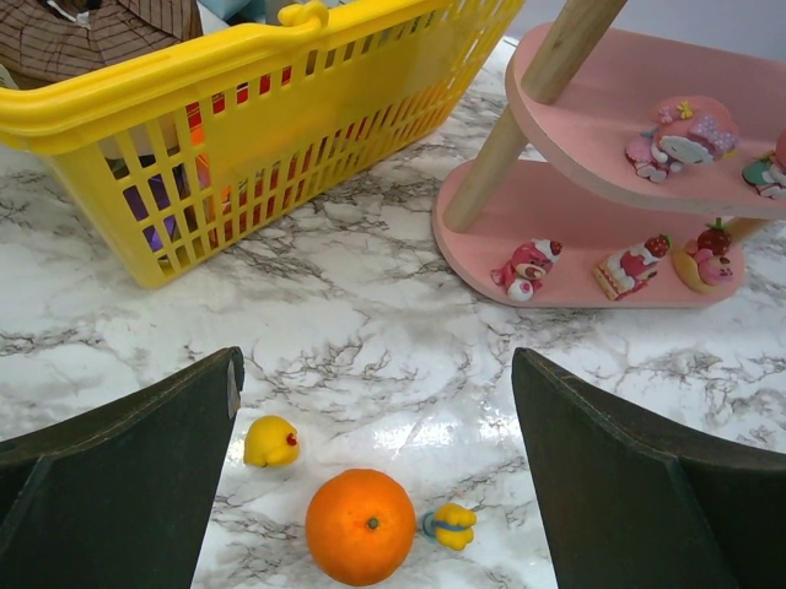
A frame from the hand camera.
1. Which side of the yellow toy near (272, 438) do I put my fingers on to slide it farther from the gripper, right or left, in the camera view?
right
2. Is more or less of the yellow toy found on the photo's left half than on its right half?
more
